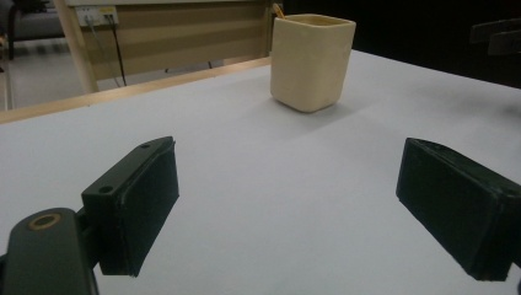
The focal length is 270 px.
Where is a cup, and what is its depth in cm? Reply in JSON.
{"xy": [311, 44], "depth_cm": 30.4}
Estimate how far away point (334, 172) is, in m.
0.255
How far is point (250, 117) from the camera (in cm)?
34.4
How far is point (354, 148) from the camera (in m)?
0.291
